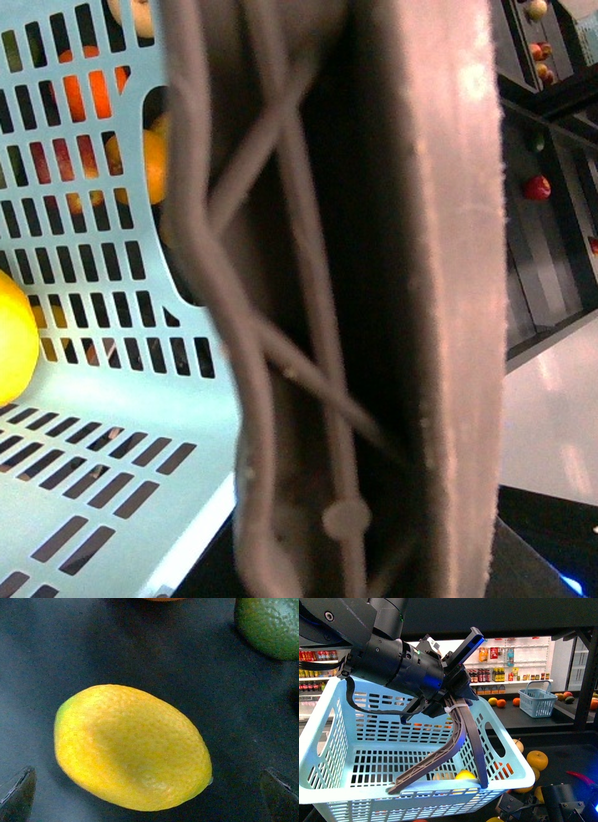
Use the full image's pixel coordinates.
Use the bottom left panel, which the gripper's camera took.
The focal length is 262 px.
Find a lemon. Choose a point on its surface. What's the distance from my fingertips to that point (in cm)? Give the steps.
Where the fingertips would meet: pixel (145, 776), depth ≈ 10.0 cm
Lemon: pixel (131, 747), depth ≈ 11.3 cm
Ahead = object depth - fingertip depth = 11.3 - 10.0 = 1.3 cm
Right of the fingertips ≈ -0.5 cm
Down from the fingertips ≈ -1.0 cm
Total distance = √(ahead² + right² + down²) = √(1.3² + (-0.5)² + (-1.0)²) = 1.7 cm
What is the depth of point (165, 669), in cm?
19.4
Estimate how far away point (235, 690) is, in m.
0.197
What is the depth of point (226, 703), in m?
0.191
